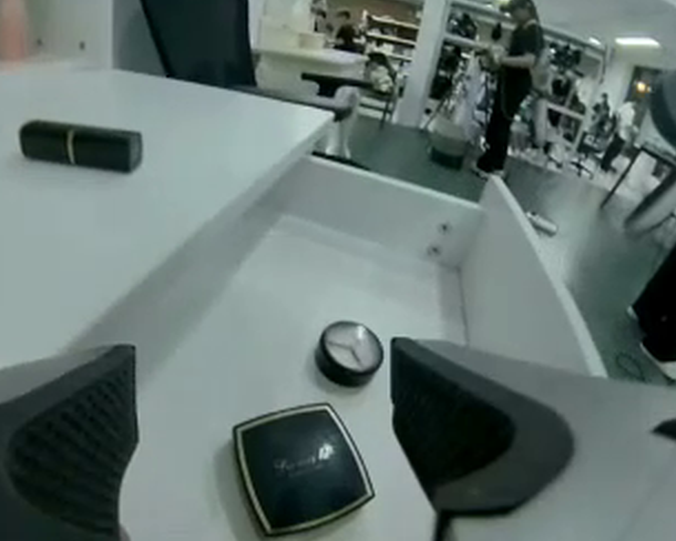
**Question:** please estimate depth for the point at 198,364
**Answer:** 22.6 cm

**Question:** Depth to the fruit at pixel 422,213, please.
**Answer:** No fruit in view

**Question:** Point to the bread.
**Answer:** Bread not visible

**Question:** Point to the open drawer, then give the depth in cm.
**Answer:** 364,189, 37.5 cm

